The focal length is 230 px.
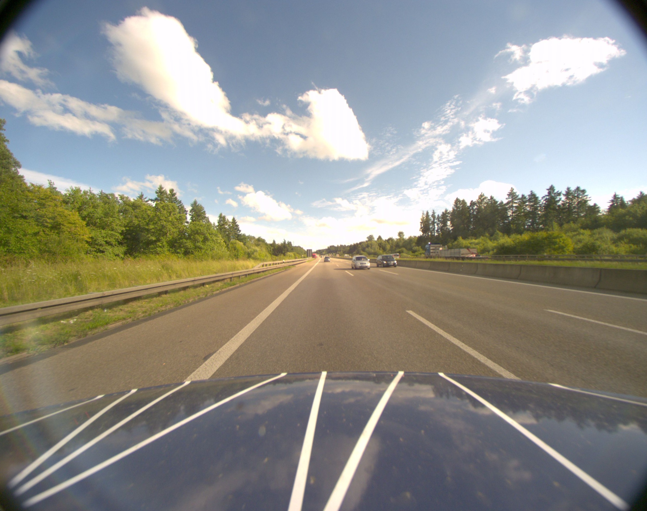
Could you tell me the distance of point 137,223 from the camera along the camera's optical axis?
190ft

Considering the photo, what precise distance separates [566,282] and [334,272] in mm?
15677

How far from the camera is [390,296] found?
358 inches

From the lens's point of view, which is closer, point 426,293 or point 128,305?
point 128,305

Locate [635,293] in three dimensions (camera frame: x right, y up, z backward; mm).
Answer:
(10604, -1195, -7744)

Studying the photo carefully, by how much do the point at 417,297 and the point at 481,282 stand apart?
6.38 metres

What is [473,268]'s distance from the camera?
1635 cm

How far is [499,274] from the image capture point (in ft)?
45.5

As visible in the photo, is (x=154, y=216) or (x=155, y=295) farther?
(x=154, y=216)

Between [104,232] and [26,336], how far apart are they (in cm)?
5792

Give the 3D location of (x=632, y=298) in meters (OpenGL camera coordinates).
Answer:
(10.08, -1.32, -7.43)

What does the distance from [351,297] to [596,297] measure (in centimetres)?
843

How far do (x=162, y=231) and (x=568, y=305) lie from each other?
3045 inches

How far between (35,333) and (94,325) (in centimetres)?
87

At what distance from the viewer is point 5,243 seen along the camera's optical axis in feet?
91.9

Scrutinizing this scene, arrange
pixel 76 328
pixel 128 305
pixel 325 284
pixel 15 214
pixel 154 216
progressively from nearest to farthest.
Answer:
pixel 76 328 < pixel 128 305 < pixel 325 284 < pixel 15 214 < pixel 154 216

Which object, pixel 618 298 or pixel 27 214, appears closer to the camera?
pixel 618 298

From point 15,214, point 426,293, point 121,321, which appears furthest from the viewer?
point 15,214

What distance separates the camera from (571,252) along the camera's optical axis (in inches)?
1296

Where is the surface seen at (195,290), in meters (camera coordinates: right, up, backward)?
(-6.17, -1.54, -10.80)

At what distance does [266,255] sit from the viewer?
7169 centimetres

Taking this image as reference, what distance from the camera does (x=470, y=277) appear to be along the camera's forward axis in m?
14.8

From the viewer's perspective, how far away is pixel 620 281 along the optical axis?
27.0ft
